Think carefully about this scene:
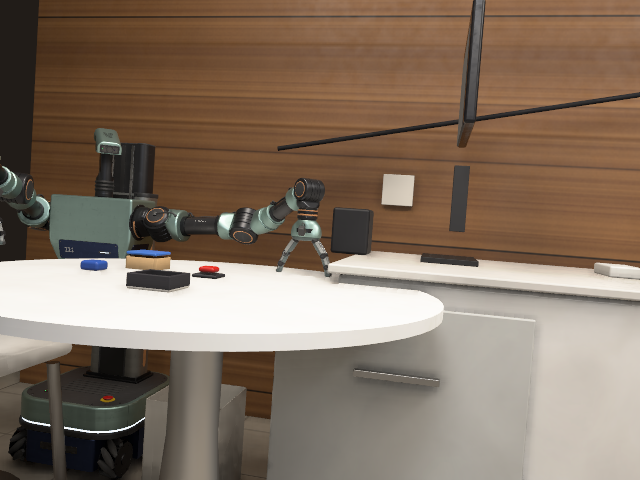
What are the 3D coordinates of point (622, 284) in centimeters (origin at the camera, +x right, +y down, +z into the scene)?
(79.7, 11.7, 147.6)

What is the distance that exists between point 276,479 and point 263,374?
101.9cm

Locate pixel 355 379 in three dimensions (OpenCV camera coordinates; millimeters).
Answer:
(93, 367, 1475)

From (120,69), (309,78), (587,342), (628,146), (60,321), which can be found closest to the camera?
(60,321)

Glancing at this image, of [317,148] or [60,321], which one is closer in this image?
[60,321]

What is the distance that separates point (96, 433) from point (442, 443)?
3.719 ft

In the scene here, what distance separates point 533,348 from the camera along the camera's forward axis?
1.39m

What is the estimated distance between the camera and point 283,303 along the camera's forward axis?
107.3 cm

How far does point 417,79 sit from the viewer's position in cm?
236.6

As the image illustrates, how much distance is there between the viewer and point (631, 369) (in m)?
1.35

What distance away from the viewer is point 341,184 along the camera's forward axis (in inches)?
96.17

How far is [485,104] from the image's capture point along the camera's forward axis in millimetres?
2313

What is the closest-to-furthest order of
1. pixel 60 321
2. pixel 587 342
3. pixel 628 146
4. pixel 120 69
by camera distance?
pixel 60 321 → pixel 587 342 → pixel 628 146 → pixel 120 69

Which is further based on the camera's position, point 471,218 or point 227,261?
point 227,261

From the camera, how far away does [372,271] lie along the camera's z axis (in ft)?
4.76

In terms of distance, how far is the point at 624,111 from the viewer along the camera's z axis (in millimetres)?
2207

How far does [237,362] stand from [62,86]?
1.57 meters

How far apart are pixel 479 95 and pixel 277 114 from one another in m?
0.87

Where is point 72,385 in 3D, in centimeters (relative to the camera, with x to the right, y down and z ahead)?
(-90.0, 52.9, 203.8)

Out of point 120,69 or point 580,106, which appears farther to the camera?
point 120,69

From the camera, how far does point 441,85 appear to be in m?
2.35

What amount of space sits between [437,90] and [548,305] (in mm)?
1250

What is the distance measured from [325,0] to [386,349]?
5.437 ft
